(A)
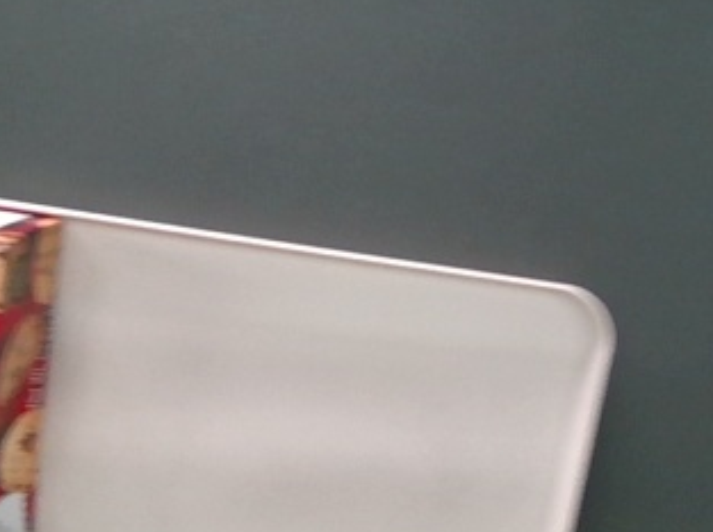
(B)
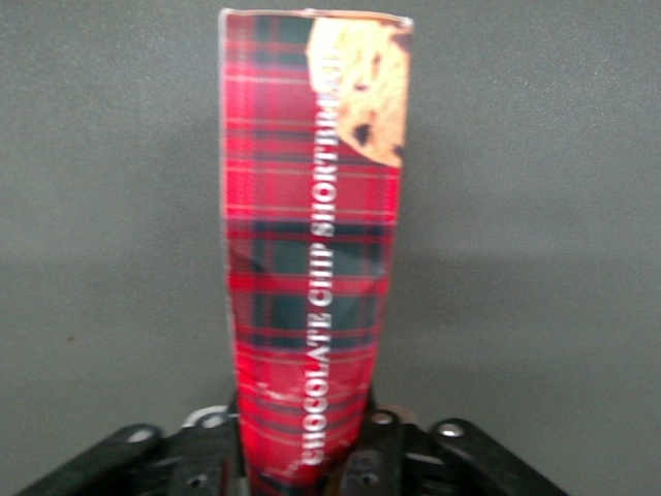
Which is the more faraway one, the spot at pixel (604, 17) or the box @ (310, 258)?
the spot at pixel (604, 17)
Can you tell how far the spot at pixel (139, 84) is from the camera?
approximately 0.150 metres
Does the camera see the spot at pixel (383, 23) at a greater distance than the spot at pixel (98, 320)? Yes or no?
no
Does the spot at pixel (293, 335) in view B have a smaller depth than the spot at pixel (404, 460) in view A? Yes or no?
yes
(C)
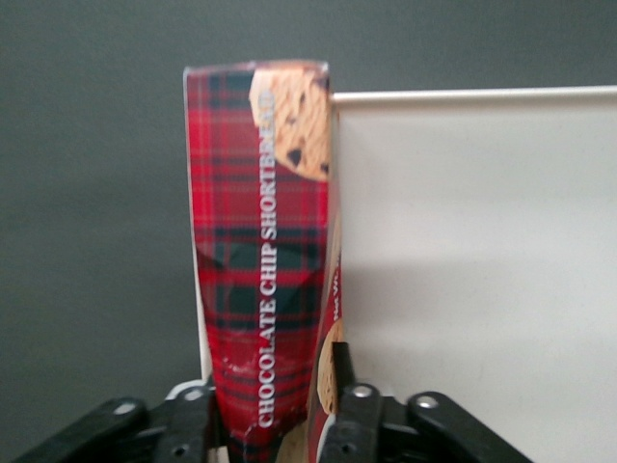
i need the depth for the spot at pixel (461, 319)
approximately 0.193 metres
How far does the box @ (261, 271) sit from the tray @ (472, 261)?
approximately 0.130 metres
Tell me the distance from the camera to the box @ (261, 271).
approximately 0.101 metres
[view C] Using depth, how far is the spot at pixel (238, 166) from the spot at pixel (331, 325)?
approximately 0.081 metres
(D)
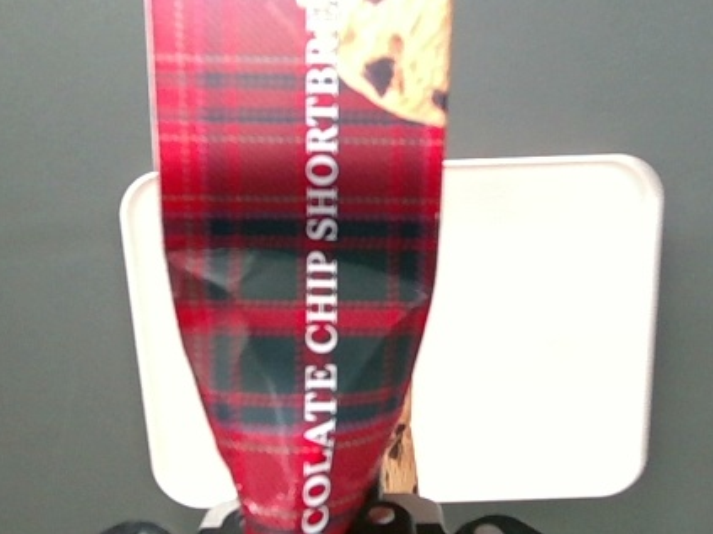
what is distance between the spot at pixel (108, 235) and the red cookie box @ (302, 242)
approximately 0.428 metres
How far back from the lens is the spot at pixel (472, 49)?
approximately 0.448 metres
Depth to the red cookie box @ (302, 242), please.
approximately 0.093 metres
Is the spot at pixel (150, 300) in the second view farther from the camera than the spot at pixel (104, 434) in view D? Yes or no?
no
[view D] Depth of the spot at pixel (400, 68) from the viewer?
approximately 0.090 metres
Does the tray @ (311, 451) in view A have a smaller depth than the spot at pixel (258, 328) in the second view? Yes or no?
no
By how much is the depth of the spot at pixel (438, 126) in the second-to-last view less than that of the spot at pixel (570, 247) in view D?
0.292 metres
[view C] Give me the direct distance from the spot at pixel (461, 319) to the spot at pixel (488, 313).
approximately 0.014 metres
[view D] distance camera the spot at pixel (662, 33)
approximately 0.443 metres
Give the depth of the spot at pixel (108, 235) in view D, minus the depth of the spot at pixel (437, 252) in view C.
0.296 metres
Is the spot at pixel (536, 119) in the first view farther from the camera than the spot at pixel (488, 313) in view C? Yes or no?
yes
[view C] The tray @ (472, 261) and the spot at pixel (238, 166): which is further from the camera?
the tray @ (472, 261)
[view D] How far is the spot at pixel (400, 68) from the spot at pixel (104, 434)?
approximately 0.502 metres
